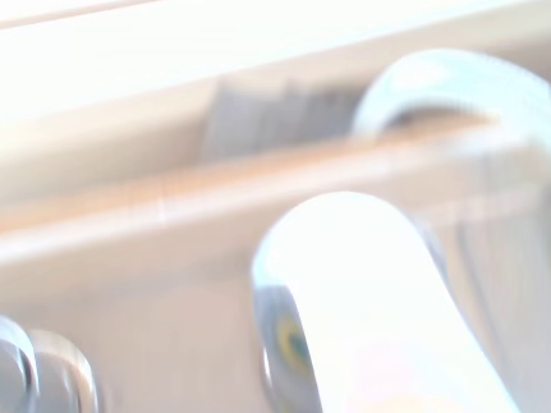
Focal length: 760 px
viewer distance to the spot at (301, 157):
0.27 metres
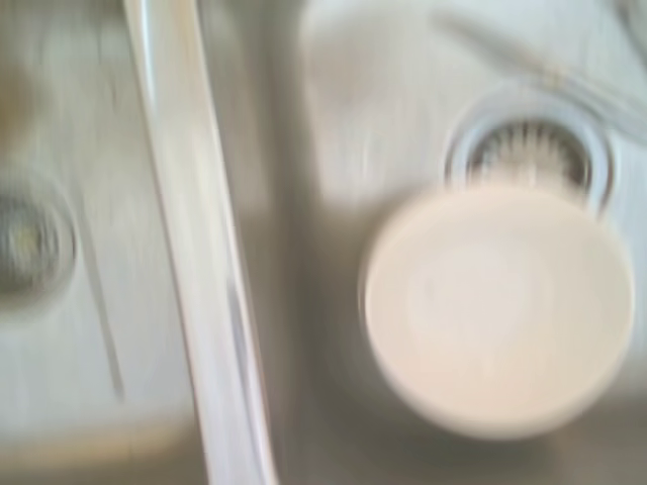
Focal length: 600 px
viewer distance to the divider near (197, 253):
0.24 metres
